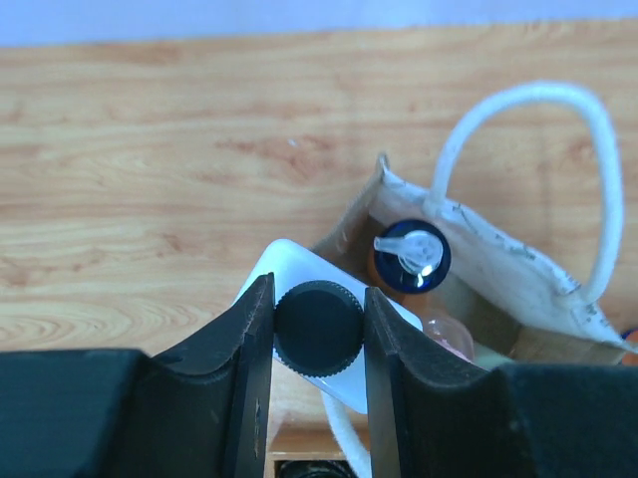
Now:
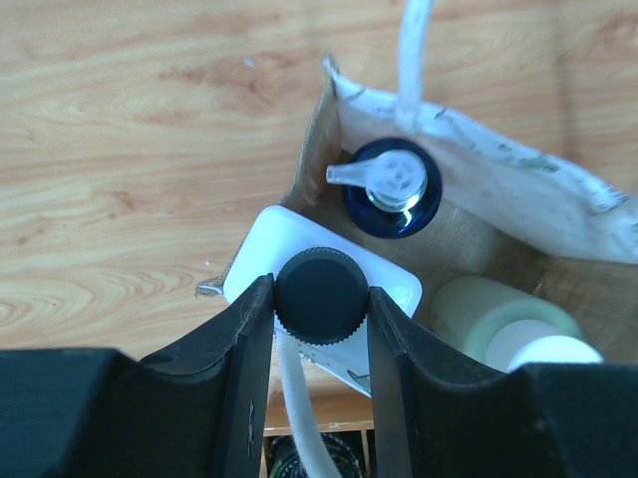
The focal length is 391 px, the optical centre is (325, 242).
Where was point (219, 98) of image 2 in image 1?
[264, 167]
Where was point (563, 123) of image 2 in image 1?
[540, 217]
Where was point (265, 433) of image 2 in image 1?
[278, 457]
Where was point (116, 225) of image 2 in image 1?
[162, 263]
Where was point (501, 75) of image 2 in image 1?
[493, 174]
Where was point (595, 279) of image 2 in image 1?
[559, 344]
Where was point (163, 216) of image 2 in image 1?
[205, 259]
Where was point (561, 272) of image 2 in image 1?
[534, 337]
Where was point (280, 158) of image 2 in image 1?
[310, 222]
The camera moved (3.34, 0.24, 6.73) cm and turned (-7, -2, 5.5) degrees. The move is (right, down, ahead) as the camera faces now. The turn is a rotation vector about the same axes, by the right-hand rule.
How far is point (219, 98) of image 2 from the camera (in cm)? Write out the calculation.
In image 1: (264, 167)
Lens distortion: small
Corrected for the turn = (264, 167) rotated by (7, 2, -5.5) degrees = (267, 122)
Parallax in x = 267 - 219 = 48 px
Pixels from centre = 267 - 325 = -58 px
Depth = (focal length × move right - pixels from centre × move ahead) / parallax = (391 × 3.34 - (-58) × 6.73) / 48 = (1305.94 - (-390.34)) / 48 = 1696.28 / 48 = 35.3 cm
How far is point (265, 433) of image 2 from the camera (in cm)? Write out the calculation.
In image 1: (278, 457)
Lens distortion: small
Corrected for the turn = (278, 457) rotated by (7, 2, -5.5) degrees = (311, 401)
Parallax in x = 311 - 265 = 46 px
Pixels from centre = 311 - 325 = -14 px
Depth = (focal length × move right - pixels from centre × move ahead) / parallax = (391 × 3.34 - (-14) × 6.73) / 46 = (1305.94 - (-94.22)) / 46 = 1400.16 / 46 = 30.4 cm
